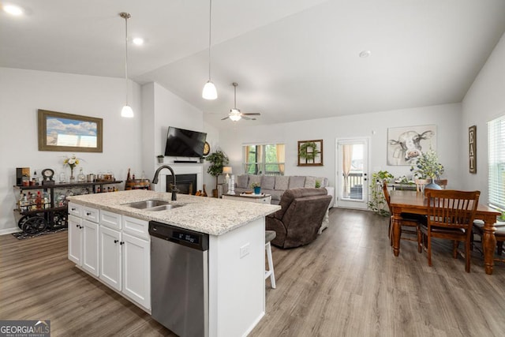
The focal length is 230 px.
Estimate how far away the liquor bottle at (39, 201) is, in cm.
417.6
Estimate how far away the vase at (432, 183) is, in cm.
327.5
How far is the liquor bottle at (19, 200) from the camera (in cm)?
401.2
